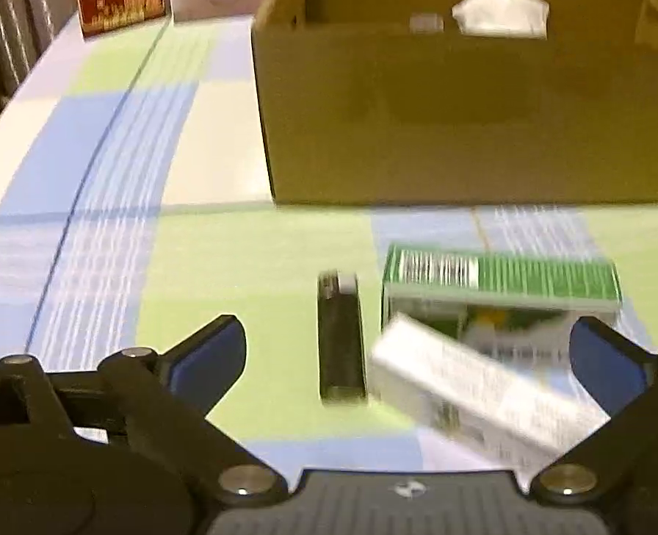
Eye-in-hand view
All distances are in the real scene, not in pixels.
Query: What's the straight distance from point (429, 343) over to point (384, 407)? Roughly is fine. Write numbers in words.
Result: five centimetres
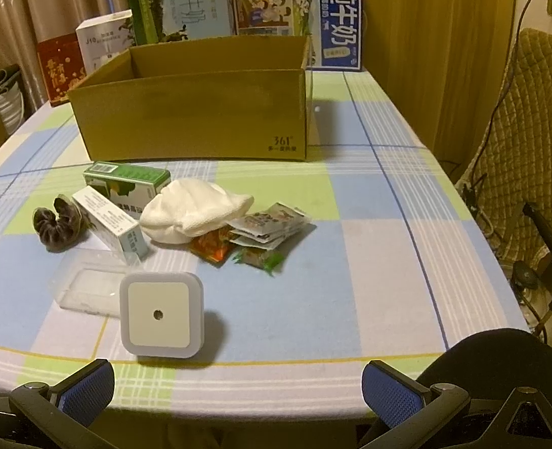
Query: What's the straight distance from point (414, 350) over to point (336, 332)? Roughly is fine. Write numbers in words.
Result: seven centimetres
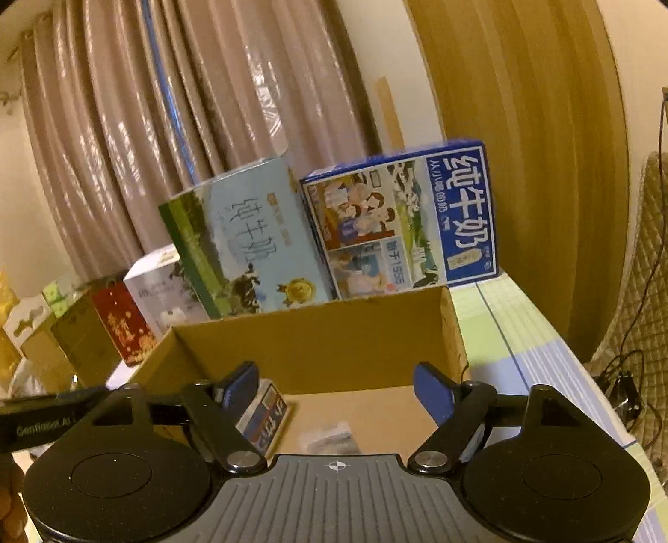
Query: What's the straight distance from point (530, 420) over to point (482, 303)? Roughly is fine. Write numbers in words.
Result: forty-three centimetres
